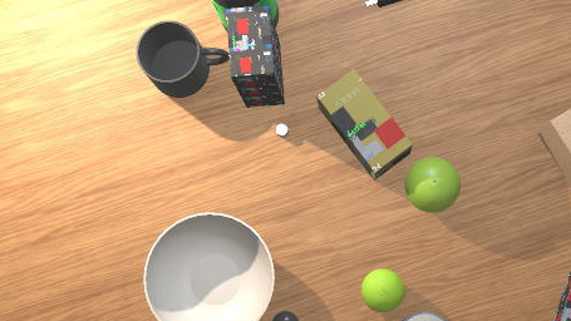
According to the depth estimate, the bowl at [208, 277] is 1.4m from the camera.
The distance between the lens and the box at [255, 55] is 1.3m.
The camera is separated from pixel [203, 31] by 1.5m.
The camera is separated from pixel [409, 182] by 1.4m.
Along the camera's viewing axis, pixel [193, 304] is 1.4m out.
